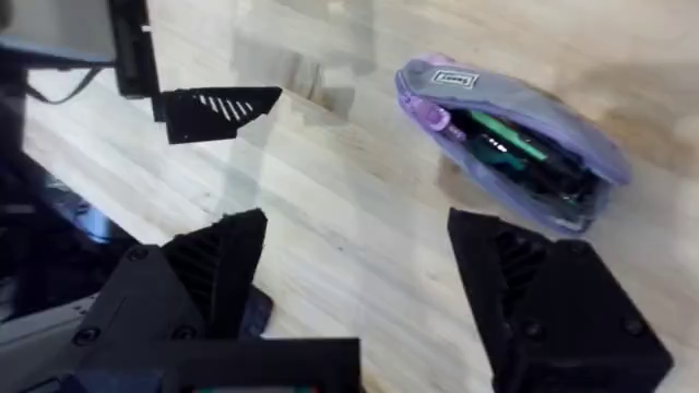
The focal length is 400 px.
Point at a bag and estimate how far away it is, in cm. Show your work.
Position in the image: (513, 138)
Edges: (417, 56), (602, 208)
Size in the image = √((602 - 417)² + (208 - 56)²) = 239 px
Actual size ≈ 22.4 cm
Depth = focal length × actual size / size in the image = 400 × 22.4 / 239 = 37.5 cm
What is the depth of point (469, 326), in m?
0.457
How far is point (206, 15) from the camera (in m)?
0.546
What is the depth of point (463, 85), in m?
0.352
